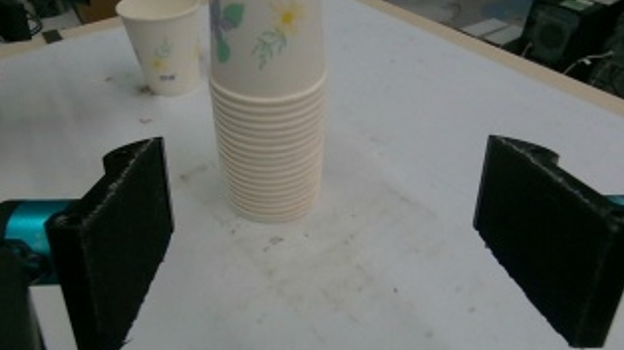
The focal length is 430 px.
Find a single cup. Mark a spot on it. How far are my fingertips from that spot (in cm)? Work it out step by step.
Where the fingertips would meet: pixel (324, 211), depth ≈ 11.2 cm
Single cup: pixel (161, 38), depth ≈ 38.2 cm
Ahead = object depth - fingertip depth = 38.2 - 11.2 = 27.0 cm
Right of the fingertips ≈ -12.2 cm
Down from the fingertips ≈ -13.7 cm
Straight-line distance = √(ahead² + right² + down²) = √(27.0² + (-12.2)² + (-13.7)²) = 32.6 cm
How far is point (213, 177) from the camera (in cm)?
33.7
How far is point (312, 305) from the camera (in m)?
0.254
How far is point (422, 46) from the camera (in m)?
0.503
